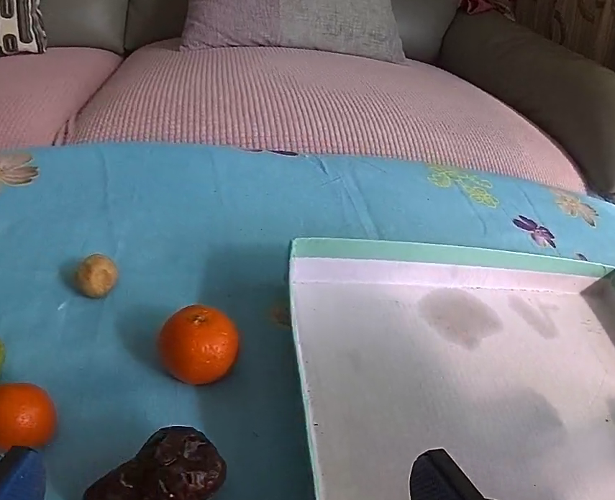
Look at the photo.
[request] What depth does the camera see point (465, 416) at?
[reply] 21.0 cm
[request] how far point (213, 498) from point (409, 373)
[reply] 12.1 cm
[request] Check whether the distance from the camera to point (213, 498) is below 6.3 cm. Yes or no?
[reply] No
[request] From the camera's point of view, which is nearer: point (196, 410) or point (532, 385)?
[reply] Point (196, 410)
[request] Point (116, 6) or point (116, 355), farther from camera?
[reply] Point (116, 6)
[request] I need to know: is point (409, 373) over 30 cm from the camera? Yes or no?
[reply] No
